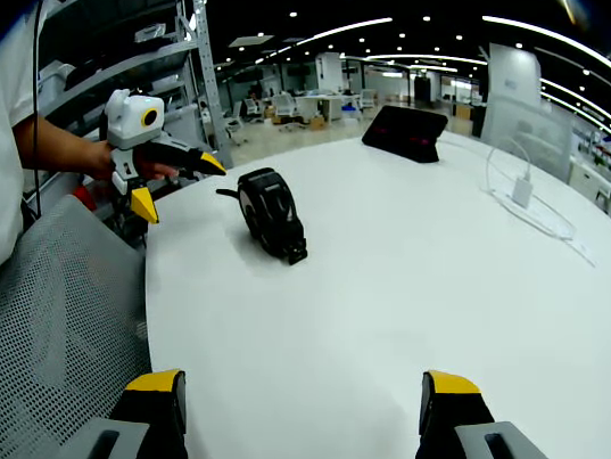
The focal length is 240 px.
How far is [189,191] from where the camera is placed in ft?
1.589

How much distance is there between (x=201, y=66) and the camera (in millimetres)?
704

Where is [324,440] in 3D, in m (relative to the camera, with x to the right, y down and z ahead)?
(0.013, 0.131, 0.108)

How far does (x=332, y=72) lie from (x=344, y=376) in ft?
20.193

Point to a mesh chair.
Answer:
(39, 330)

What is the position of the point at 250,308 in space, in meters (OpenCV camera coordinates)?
(-0.050, 0.072, 0.209)

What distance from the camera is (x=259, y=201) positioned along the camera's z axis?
0.239 m

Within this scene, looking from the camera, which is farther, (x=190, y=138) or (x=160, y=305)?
(x=190, y=138)

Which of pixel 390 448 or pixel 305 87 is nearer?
pixel 390 448

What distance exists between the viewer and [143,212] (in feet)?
0.752

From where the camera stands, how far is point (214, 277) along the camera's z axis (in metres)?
0.247

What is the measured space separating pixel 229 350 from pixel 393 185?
1.207 feet

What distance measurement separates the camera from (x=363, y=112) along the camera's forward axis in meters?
4.579

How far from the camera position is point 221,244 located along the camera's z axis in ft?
0.983

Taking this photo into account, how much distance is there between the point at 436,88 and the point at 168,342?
6.490 metres

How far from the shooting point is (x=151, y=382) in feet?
0.255

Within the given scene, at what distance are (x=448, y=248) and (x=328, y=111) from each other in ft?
14.340
